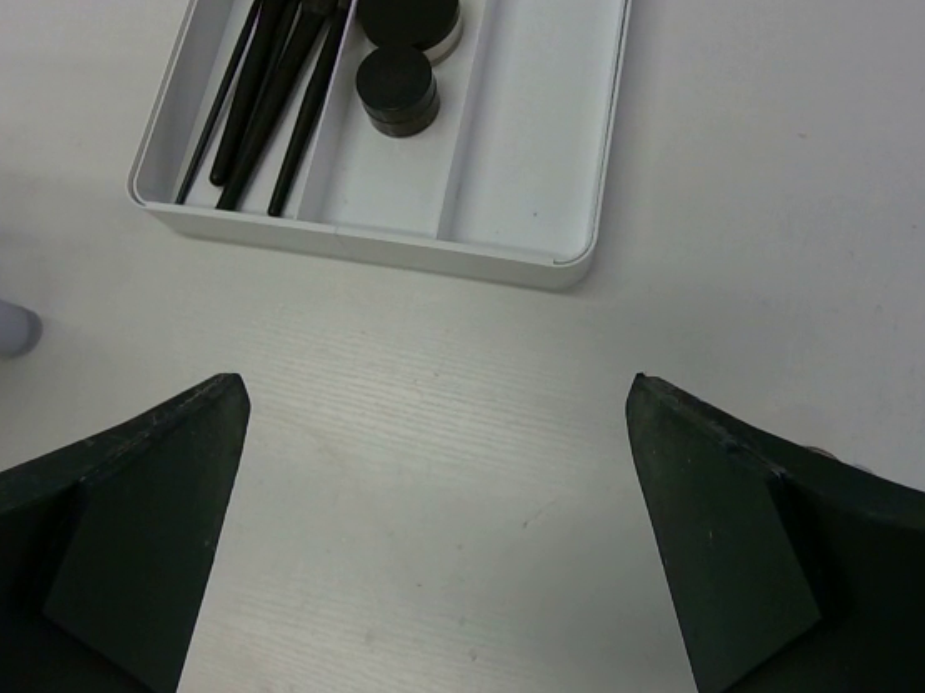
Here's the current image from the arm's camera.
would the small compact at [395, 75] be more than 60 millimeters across No
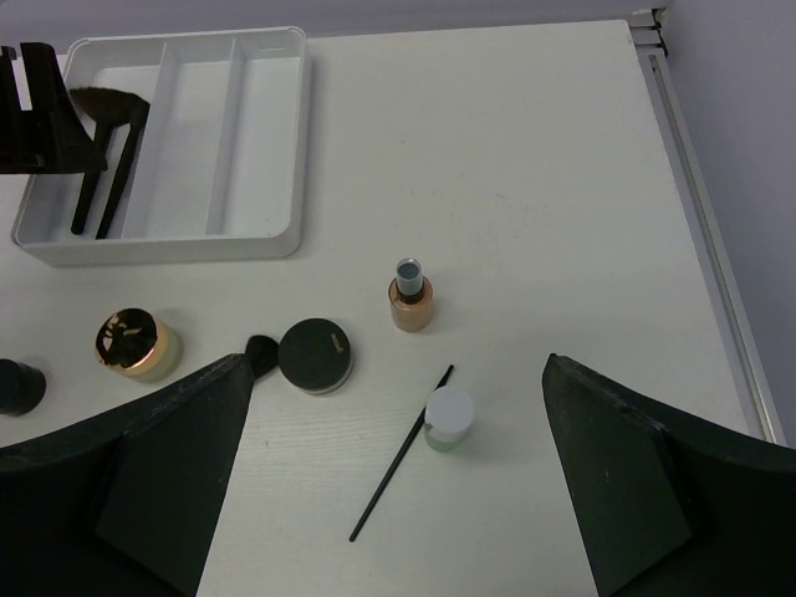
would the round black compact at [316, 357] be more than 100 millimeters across No
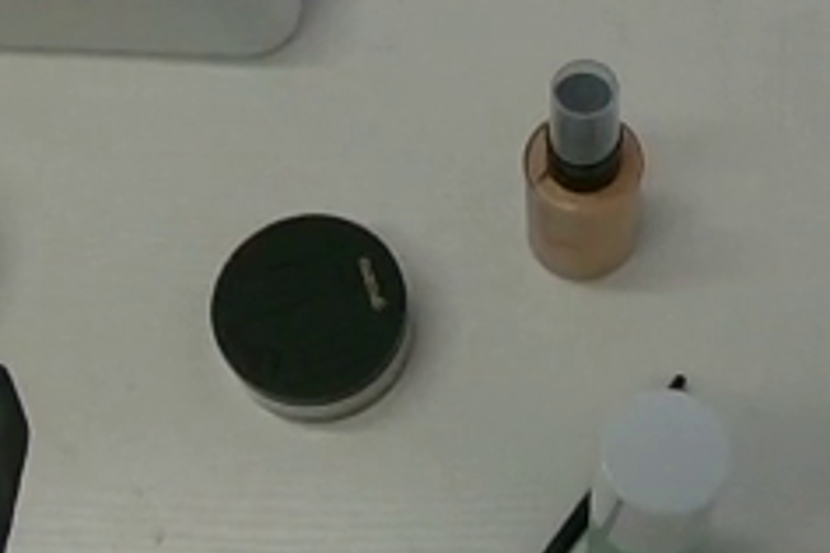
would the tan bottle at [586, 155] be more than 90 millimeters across No
